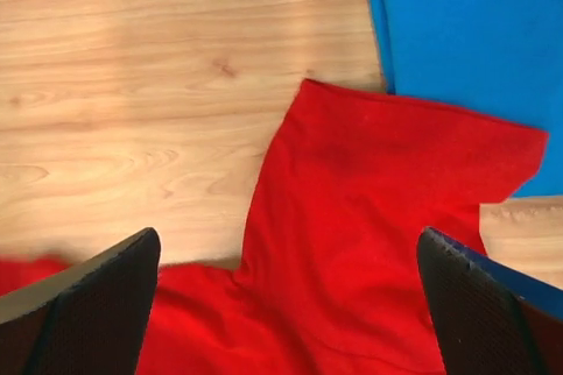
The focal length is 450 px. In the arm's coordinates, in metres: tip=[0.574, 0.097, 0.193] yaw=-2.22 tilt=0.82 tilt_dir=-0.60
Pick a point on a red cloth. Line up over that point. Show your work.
Red cloth: at (301, 354)
Spot straight below the gripper: (303, 197)
Error right in the image ≈ -0.002 m
Error up in the image ≈ -0.111 m
Image right, in the arm's axes = (cos(yaw), sin(yaw)) = (cos(-2.22), sin(-2.22)) = (-0.605, -0.797)
Image up, in the arm's axes = (-sin(yaw), cos(yaw)) = (0.797, -0.605)
Move = error right × image right + error up × image up = -0.002 × (-0.605, -0.797) + (-0.111) × (0.797, -0.605) = (-0.087, 0.069) m
Target = tip + move = (0.574, 0.097) + (-0.087, 0.069) = (0.487, 0.166) m
Distance to move = √((-0.087)² + 0.069²) = 0.111 m
Lined up to begin with (within 0.02 m)? 0.111 ≥ 0.02, so no
